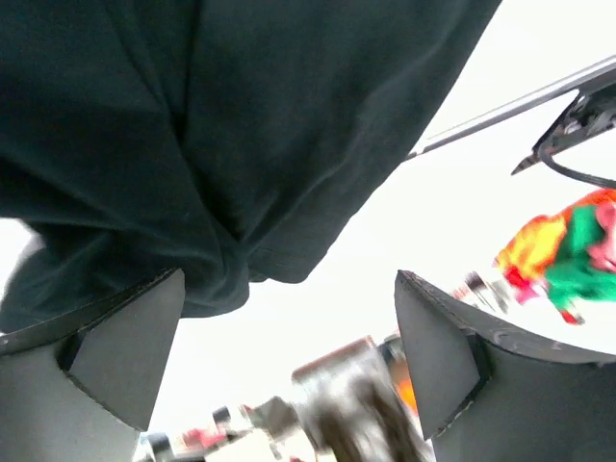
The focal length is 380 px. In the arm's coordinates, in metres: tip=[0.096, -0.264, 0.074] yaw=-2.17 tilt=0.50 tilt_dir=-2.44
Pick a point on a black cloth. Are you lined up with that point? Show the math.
Black cloth: pixel (241, 125)
Where the gripper would land: (233, 180)
Offset right in the picture ≈ 0.009 m
Offset up in the picture ≈ 0.026 m
Picture right, in the arm's axes = (cos(yaw), sin(yaw)) = (cos(-2.17), sin(-2.17)) = (-0.564, -0.826)
Picture up, in the arm's axes = (-sin(yaw), cos(yaw)) = (0.826, -0.564)
Move = offset right · picture right + offset up · picture up = 0.009 · (-0.564, -0.826) + 0.026 · (0.826, -0.564) = (0.016, -0.022) m
Target = tip + move = (0.096, -0.264) + (0.016, -0.022) = (0.112, -0.286) m
Length of the move = √(0.016² + (-0.022)²) = 0.027 m
Lined up (within 0.02 m)? 0.027 ≥ 0.02, so no
